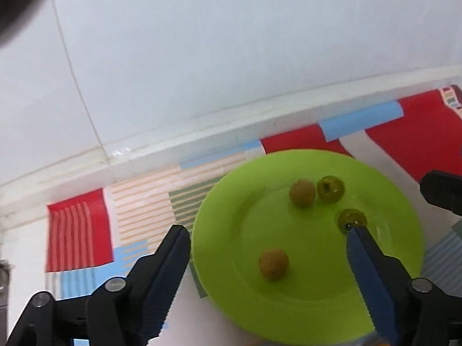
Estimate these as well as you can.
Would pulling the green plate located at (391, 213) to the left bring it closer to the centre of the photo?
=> yes
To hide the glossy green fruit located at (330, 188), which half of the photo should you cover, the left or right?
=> right
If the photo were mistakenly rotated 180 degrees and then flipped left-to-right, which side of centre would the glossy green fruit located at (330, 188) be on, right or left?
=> right
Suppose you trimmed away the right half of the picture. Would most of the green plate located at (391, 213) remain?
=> no
